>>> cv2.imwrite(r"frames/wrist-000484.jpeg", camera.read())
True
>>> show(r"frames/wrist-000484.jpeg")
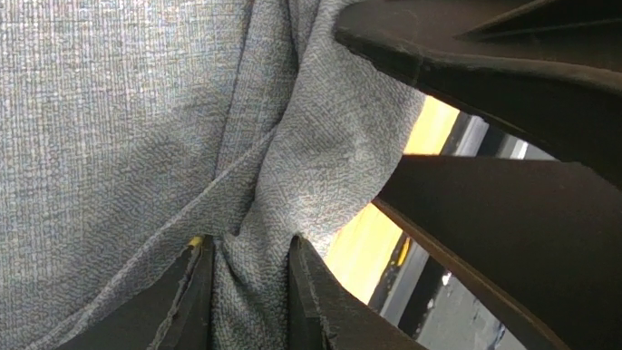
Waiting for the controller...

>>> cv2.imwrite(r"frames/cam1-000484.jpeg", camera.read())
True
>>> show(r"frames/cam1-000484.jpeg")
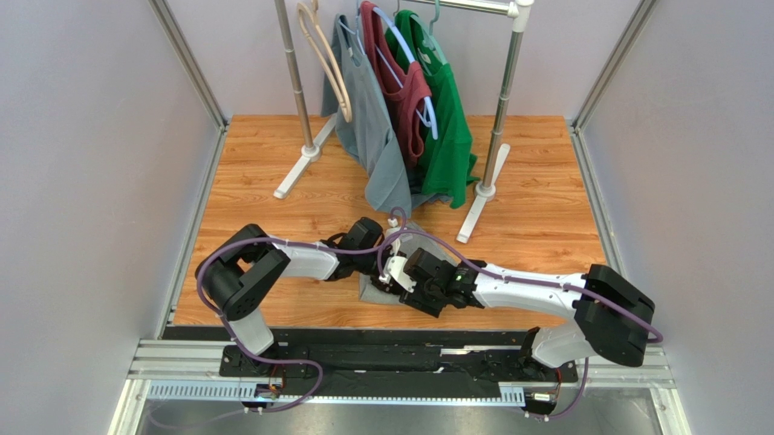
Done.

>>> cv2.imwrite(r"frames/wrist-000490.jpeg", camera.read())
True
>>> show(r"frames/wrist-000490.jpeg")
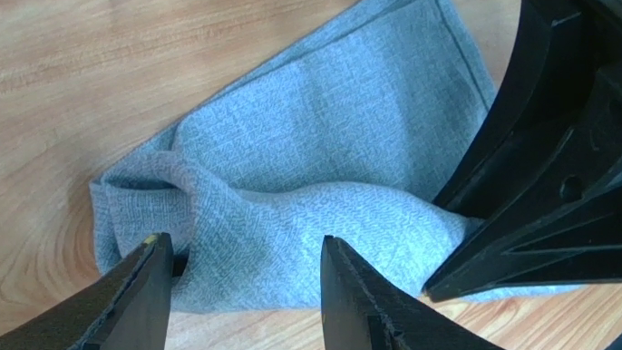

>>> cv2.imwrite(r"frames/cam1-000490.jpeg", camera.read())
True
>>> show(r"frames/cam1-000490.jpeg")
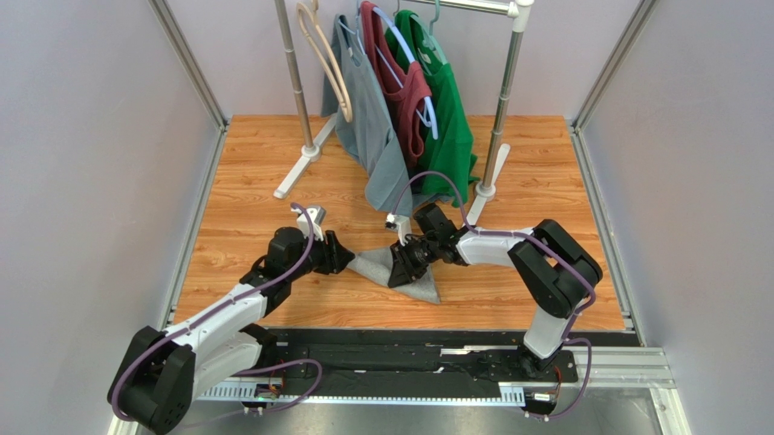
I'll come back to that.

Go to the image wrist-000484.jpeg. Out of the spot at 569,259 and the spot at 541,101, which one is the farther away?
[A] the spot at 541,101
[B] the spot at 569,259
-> [B]
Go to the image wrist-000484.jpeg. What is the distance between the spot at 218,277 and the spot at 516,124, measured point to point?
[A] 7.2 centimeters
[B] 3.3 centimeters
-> [A]
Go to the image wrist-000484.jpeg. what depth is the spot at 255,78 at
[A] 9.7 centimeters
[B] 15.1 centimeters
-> [B]
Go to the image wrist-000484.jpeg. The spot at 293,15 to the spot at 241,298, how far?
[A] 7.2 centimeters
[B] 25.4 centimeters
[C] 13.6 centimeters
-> [A]
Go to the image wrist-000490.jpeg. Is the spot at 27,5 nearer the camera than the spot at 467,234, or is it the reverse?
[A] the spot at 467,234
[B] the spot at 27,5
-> [B]
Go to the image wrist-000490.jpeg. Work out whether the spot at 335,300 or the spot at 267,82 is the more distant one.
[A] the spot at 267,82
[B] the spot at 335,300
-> [A]
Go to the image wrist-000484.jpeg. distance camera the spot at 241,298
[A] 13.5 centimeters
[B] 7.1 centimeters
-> [A]
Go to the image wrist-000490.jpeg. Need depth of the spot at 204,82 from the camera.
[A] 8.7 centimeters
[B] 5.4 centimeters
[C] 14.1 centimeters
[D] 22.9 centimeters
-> [D]
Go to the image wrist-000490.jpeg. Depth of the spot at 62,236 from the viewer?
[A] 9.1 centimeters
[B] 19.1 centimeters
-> [B]
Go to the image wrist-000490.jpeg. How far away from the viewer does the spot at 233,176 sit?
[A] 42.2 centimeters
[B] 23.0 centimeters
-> [B]
